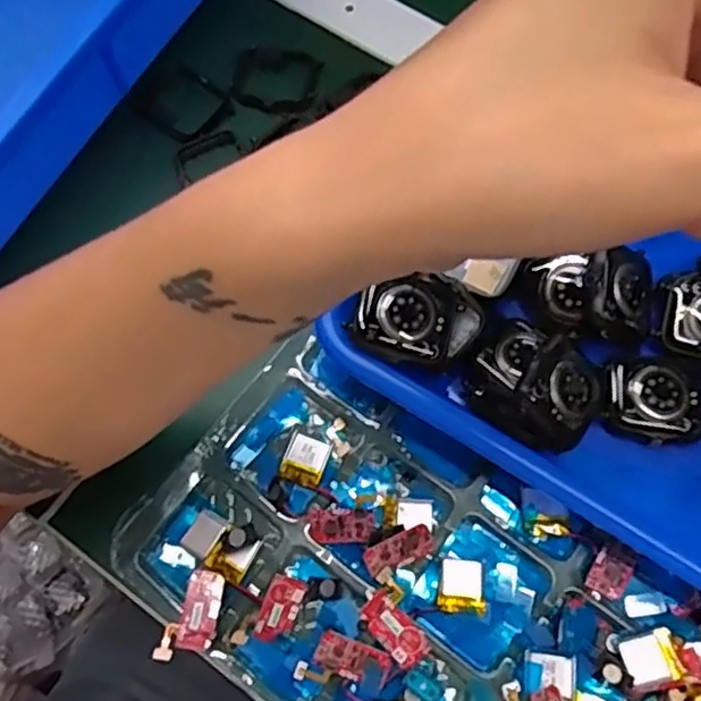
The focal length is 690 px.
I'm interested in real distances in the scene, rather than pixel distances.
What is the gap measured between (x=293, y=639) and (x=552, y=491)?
0.125 m

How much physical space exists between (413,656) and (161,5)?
325 millimetres

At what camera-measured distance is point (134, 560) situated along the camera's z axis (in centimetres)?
28.3

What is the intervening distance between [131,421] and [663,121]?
6.93 inches

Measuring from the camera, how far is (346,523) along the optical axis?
0.289 meters

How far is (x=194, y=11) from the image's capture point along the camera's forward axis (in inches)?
15.56

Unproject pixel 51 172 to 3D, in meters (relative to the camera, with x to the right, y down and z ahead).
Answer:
(-0.147, -0.087, 0.340)

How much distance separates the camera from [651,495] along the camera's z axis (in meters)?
0.290

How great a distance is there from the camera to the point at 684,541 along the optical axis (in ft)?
0.933

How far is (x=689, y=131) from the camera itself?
110mm

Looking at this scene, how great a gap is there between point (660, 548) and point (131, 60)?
0.335m

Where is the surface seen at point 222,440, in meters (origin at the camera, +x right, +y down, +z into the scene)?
(-0.055, 0.039, 0.299)

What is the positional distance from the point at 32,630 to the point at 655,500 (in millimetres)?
735

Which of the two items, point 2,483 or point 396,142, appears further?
point 2,483

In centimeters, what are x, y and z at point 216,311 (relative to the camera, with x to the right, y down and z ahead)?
(-3.2, -0.9, 16.3)

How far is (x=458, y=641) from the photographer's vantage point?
279 millimetres

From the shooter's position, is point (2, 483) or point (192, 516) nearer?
point (2, 483)

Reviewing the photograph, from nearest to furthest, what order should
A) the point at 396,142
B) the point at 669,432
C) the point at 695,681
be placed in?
the point at 396,142 → the point at 695,681 → the point at 669,432

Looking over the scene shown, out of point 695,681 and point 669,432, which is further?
point 669,432

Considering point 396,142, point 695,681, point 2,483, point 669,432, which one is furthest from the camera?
point 669,432

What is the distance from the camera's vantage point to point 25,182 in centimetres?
32.3

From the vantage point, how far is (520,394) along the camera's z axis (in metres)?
0.275

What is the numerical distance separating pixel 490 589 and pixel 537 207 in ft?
0.675
